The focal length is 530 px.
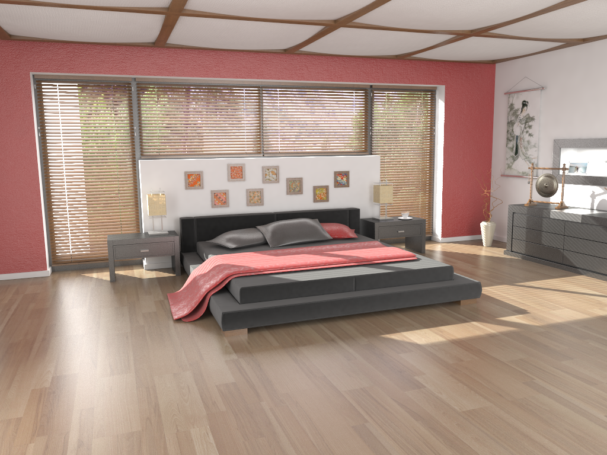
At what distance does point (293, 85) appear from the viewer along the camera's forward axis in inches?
251

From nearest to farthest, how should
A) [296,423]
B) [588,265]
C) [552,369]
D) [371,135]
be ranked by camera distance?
[296,423] < [552,369] < [588,265] < [371,135]

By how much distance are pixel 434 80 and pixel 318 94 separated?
62.5 inches

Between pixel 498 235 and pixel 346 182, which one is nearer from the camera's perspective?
pixel 346 182

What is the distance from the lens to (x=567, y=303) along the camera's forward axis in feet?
14.4

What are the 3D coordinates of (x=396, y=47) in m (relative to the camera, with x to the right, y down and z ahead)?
(0.96, -1.86, 5.42)

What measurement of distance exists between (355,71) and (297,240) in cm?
239

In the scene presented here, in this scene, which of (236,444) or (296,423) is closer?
(236,444)

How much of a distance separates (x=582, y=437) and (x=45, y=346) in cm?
323

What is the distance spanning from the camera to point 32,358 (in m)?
3.37

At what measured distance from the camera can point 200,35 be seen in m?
4.82

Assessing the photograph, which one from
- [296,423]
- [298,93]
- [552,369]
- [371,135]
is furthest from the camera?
[371,135]

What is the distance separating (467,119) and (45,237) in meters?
5.42

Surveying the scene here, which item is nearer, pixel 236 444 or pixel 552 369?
pixel 236 444

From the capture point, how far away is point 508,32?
498cm

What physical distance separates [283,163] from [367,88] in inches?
62.3

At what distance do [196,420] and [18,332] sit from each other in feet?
6.70

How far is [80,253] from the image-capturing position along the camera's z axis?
5.84 meters

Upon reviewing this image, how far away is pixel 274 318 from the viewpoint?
378 centimetres

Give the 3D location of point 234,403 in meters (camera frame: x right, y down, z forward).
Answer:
(-0.36, 0.92, 2.74)

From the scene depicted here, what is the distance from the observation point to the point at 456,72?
694cm

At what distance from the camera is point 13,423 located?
8.41 ft

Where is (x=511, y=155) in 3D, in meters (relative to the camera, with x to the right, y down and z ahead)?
(2.75, -0.95, 6.93)
